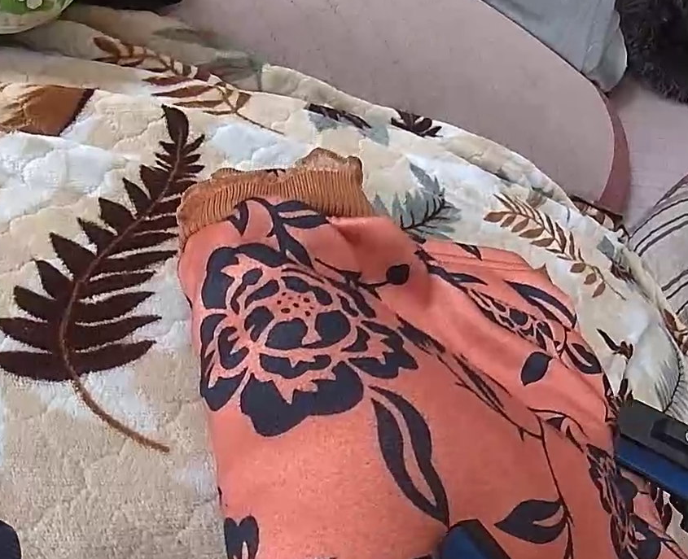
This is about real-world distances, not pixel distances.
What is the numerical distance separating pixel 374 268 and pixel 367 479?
10.8 cm

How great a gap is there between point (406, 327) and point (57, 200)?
174mm

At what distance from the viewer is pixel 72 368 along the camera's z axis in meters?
0.157

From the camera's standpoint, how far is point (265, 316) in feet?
0.483

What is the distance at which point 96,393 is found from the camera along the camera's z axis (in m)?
0.155

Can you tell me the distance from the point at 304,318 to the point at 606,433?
0.175 meters

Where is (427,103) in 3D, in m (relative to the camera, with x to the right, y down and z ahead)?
(0.099, -0.195, 0.527)

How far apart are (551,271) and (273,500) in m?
0.403

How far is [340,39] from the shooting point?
1.535 feet

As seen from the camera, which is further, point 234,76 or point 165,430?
point 234,76

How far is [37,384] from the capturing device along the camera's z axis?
145 mm

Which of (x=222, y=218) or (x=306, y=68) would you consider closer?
(x=222, y=218)

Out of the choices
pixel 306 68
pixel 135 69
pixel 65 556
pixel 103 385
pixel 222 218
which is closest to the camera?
pixel 65 556

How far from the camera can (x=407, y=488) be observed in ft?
0.373

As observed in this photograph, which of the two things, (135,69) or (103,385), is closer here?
(103,385)

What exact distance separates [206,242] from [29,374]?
0.264 ft

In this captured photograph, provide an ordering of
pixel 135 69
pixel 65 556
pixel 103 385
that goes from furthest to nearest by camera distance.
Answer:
pixel 135 69, pixel 103 385, pixel 65 556

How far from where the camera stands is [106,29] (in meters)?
0.371

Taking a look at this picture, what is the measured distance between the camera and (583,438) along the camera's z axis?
0.201 meters

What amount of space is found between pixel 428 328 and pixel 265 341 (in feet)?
0.328

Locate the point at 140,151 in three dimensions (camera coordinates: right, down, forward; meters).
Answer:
(-0.117, -0.081, 0.278)

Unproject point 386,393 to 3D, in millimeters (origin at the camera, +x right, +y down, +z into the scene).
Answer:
(12, 30, 132)

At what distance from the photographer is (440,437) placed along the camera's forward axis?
12.8cm
